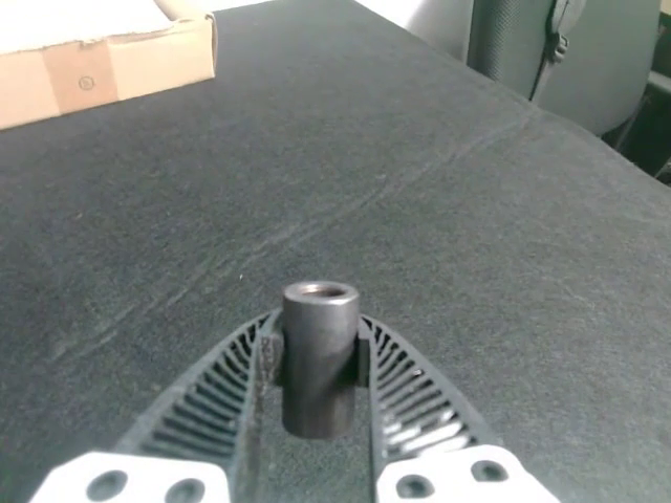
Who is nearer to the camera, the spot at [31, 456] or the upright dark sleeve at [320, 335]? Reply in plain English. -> The upright dark sleeve at [320, 335] sits closer.
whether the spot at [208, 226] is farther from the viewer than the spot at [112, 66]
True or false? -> false
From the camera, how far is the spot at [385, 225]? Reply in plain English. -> The depth is 31.4cm.
